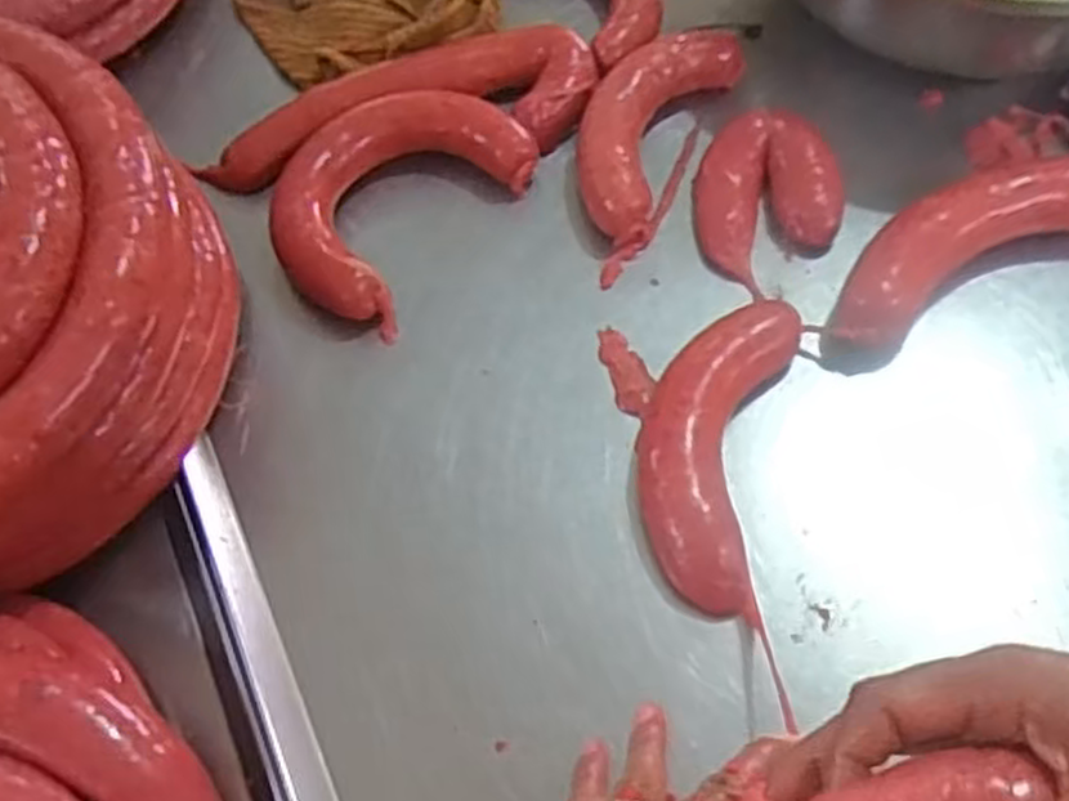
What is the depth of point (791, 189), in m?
0.583
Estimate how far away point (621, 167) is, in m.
0.610
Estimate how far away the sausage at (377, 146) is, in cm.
61.3
